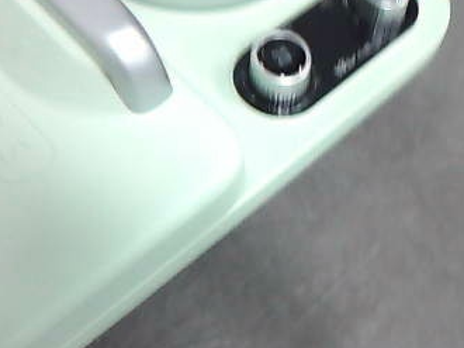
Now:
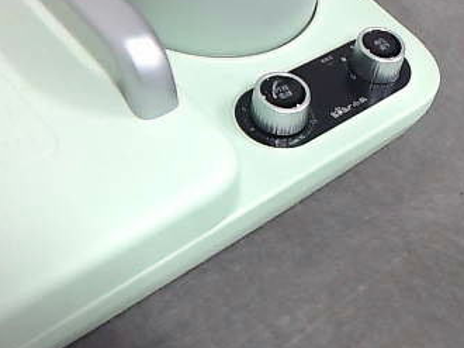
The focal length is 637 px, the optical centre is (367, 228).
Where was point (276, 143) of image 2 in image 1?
[278, 110]
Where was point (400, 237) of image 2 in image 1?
[412, 189]
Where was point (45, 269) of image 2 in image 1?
[59, 294]
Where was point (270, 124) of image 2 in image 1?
[271, 92]
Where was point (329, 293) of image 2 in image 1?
[343, 257]
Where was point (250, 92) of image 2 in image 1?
[248, 55]
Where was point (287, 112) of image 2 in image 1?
[289, 81]
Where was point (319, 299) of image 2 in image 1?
[333, 264]
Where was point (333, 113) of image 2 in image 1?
[337, 67]
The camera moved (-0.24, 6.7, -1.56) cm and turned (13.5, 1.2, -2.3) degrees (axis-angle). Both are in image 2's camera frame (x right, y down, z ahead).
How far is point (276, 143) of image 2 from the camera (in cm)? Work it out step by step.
Match in image 1: (278, 110)
Lens distortion: small
With the camera's turn undone = (278, 110) rotated by (-13.5, -1.2, 2.3) degrees = (268, 258)
Shift in y = 258 − 143 = 115 px
Pixels from centre = 258 − 228 = 30 px
Depth = (focal length × move down − pixels from centre × move ahead) ÷ shift = (637 × 6.7 − 30 × (-1.56)) ÷ 115 = (4267.9 − (-46.8)) ÷ 115 = 4314.7 ÷ 115 = 37.5 cm
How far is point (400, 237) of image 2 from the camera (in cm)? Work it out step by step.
Match in image 1: (412, 189)
Lens distortion: small
With the camera's turn undone = (412, 189) rotated by (-13.5, -1.2, 2.3) degrees = (398, 342)
Shift in y = 342 − 237 = 105 px
Pixels from centre = 342 − 228 = 114 px
Depth = (focal length × move down − pixels from centre × move ahead) ÷ shift = (637 × 6.7 − 114 × (-1.56)) ÷ 105 = (4267.9 − (-177.84)) ÷ 105 = 4445.74 ÷ 105 = 42.3 cm
